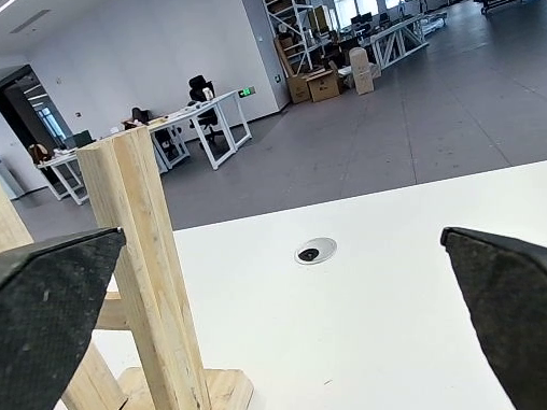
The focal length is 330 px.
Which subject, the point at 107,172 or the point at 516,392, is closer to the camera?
the point at 516,392

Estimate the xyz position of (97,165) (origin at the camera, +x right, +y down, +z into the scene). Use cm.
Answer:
(-9.1, -2.1, 17.5)

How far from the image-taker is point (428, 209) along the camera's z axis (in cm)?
40.6

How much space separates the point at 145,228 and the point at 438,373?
226 mm

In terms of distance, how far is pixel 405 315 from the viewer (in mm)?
284

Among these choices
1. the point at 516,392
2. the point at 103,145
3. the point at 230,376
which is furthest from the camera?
the point at 230,376

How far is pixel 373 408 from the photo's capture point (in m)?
0.226

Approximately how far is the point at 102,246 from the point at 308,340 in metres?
0.255

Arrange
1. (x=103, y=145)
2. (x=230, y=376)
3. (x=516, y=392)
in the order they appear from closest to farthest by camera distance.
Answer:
1. (x=516, y=392)
2. (x=103, y=145)
3. (x=230, y=376)

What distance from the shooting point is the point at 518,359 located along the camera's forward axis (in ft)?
0.226

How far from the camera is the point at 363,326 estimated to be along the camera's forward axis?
0.291 metres

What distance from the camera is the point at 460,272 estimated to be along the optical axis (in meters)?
0.087

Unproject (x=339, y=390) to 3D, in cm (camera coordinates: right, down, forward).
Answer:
(5.1, 14.4, 24.7)

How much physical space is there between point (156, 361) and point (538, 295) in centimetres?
20.1

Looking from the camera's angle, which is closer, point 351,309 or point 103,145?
point 103,145

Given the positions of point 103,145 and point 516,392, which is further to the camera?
point 103,145

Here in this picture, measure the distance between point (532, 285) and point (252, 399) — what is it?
258 millimetres

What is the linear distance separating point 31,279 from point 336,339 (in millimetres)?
272

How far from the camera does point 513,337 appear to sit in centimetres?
6.9

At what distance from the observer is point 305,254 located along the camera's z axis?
0.423m

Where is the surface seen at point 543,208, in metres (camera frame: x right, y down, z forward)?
(0.283, 0.003, 0.334)

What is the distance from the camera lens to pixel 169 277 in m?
0.203

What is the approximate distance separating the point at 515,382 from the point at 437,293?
0.801 ft
